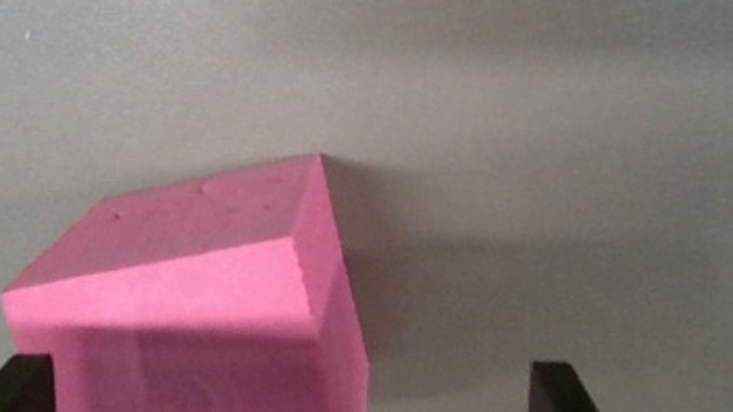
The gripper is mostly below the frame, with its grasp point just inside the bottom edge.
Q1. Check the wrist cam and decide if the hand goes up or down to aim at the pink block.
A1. up

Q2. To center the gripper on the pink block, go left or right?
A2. left

